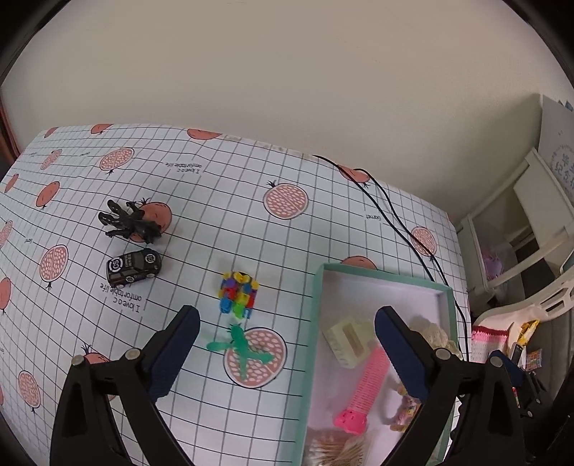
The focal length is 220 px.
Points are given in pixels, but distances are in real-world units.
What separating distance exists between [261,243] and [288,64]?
0.980ft

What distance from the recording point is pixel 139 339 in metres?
0.188

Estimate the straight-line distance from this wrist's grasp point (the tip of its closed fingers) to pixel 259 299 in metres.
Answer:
0.120

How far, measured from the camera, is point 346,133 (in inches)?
14.62

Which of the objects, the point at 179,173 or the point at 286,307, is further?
the point at 179,173

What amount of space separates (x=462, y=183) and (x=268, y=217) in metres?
0.462

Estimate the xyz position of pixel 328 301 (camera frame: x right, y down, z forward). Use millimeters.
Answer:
(51, 66, 256)

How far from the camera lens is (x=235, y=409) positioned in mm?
179

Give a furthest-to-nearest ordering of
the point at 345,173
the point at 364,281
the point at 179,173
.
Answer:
the point at 345,173
the point at 179,173
the point at 364,281

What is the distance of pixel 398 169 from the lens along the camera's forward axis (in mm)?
408

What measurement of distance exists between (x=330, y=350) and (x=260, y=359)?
0.267 ft

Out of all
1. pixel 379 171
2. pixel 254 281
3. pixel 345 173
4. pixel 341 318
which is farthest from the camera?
pixel 379 171

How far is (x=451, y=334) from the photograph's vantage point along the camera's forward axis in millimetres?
245

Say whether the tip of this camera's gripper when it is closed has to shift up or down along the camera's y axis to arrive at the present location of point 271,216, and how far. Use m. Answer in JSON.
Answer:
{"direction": "up", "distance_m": 0.076}

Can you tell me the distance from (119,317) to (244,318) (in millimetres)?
153

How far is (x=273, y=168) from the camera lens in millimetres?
347

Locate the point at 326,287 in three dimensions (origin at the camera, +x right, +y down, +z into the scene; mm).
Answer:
(50, 51, 264)

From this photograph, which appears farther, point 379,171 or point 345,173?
point 379,171

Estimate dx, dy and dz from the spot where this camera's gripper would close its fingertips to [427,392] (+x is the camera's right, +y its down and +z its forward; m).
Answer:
(0.051, 0.017, -0.077)

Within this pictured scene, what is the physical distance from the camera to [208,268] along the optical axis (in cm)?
24.8

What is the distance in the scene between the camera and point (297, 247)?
286 millimetres

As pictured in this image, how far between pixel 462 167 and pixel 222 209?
500mm

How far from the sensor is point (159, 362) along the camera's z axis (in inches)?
2.53

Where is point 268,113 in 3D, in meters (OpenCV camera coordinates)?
(-0.032, -0.249, 0.358)

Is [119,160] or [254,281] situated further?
[119,160]

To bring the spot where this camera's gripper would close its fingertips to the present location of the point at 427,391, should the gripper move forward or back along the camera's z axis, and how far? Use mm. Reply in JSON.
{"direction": "back", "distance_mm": 77}

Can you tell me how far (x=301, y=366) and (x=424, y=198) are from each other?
0.468 m
